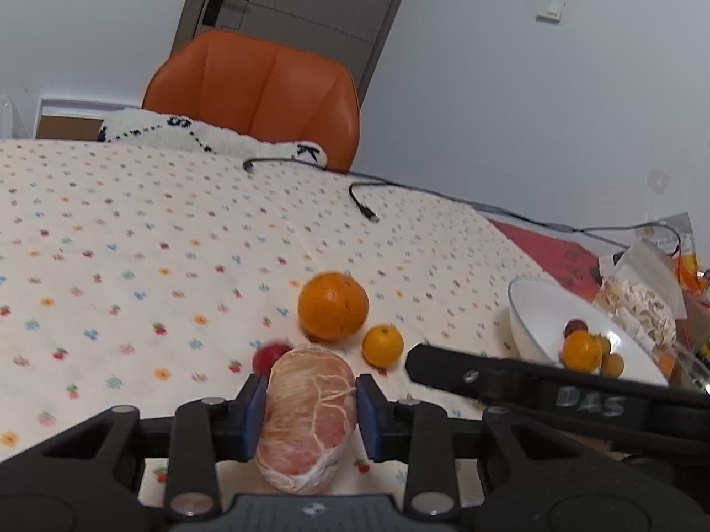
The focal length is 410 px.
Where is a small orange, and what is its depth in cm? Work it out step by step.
Pixel: (382, 344)
Endpoints: (366, 362), (398, 330)
Span in pixels = √((398 - 366)² + (362 - 330)²) = 45 px
Real span ≈ 2.7 cm
Distance from the camera = focal length · real span / span in pixels = 410 · 2.7 / 45 = 24.6 cm
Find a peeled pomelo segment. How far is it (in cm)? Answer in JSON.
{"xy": [309, 434], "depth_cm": 12.5}
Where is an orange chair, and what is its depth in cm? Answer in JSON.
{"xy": [256, 89], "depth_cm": 85.4}
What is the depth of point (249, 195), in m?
0.40
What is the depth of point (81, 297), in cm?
20.6
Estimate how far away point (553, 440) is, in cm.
7.7
